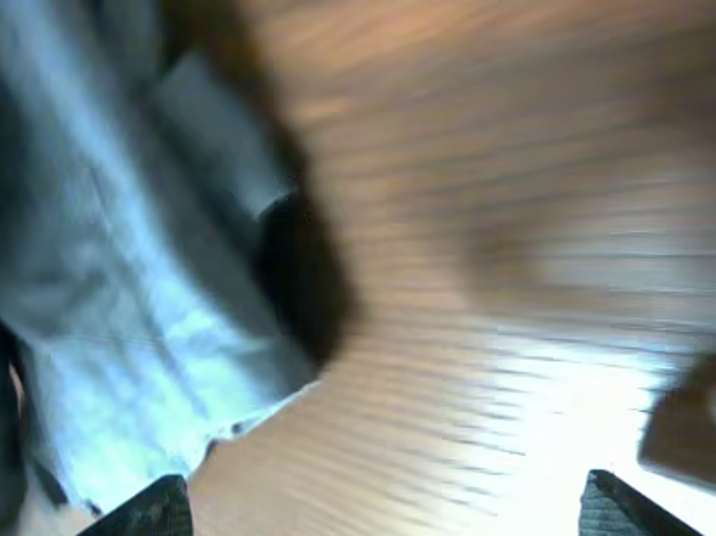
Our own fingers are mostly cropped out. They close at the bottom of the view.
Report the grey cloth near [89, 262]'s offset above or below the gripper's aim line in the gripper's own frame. Shift 1.7 centimetres up to line up.
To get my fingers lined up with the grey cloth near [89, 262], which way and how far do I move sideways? My estimate is 8.4 centimetres left.
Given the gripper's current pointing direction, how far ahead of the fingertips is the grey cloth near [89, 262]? 8.1 centimetres along the approach axis.
